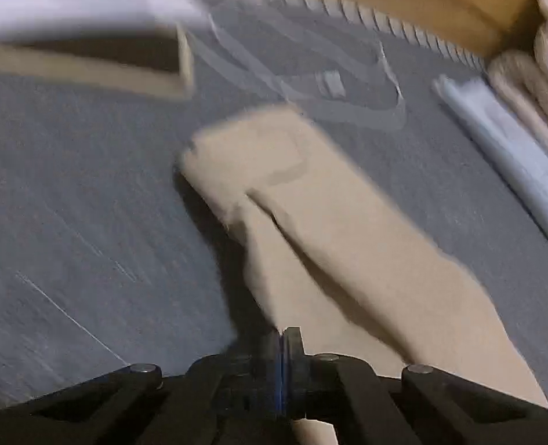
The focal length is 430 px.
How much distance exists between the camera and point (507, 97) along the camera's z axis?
0.46 meters

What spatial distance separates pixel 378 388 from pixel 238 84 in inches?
8.86

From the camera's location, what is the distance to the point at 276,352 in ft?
0.36

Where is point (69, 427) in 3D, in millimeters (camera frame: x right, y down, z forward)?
(-36, 36, 63)

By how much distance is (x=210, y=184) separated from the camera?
18.8cm

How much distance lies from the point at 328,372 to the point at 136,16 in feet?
0.90

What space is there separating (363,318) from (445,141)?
0.23 metres

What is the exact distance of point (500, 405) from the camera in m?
0.07

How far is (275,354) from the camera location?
110 mm

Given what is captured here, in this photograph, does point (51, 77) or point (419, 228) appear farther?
point (419, 228)

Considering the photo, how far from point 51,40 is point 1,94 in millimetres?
57

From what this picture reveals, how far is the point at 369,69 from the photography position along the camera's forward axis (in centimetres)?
37.6

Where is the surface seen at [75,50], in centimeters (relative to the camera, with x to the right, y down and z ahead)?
(-11.9, -10.3, 22.3)

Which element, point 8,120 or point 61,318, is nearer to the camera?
point 61,318

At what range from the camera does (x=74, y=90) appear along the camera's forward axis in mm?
206

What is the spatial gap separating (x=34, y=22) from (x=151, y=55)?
0.272ft

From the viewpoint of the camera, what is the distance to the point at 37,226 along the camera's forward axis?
0.15 meters

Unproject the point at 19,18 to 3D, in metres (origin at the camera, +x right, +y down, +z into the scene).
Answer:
(-0.162, -0.130, 0.215)

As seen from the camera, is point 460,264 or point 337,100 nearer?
point 460,264

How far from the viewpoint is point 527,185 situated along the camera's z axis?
0.35 metres

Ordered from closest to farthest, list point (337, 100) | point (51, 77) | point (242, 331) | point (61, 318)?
point (61, 318), point (242, 331), point (51, 77), point (337, 100)

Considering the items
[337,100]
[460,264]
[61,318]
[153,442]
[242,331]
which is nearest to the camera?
[153,442]

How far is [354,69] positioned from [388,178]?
142 mm
